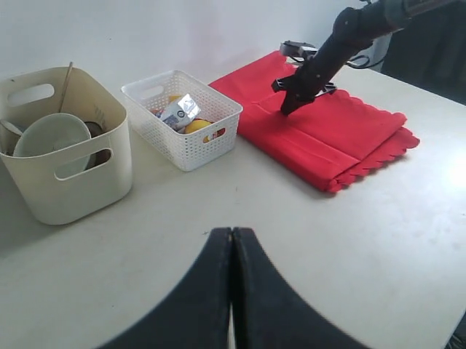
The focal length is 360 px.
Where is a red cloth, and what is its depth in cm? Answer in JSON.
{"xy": [337, 138], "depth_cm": 72.8}
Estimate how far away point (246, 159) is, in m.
0.685
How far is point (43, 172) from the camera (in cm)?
46.7
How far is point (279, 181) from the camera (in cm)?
63.9
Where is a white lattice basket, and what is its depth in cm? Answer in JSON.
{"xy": [186, 150], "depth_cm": 61.3}
